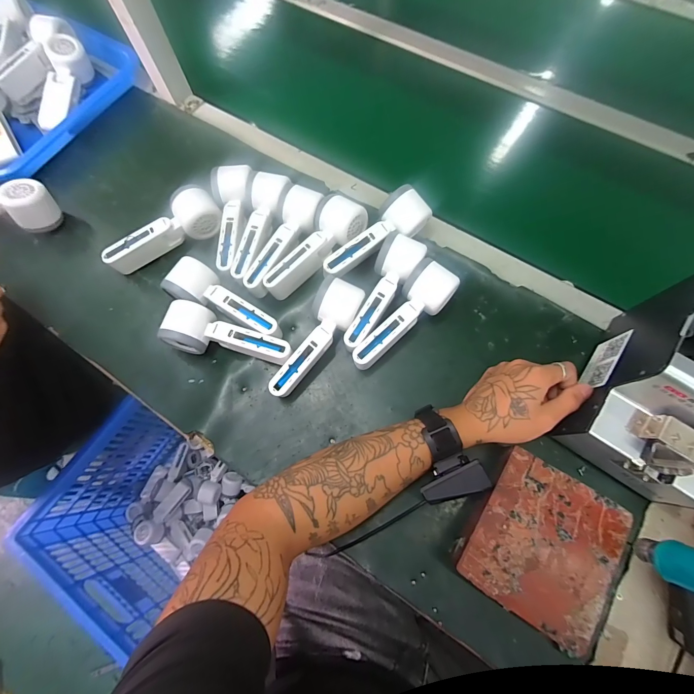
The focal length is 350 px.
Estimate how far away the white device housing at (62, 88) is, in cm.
59.0
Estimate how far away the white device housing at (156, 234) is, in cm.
50.6
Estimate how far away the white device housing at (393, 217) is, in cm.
47.7
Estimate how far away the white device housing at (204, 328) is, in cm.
45.1
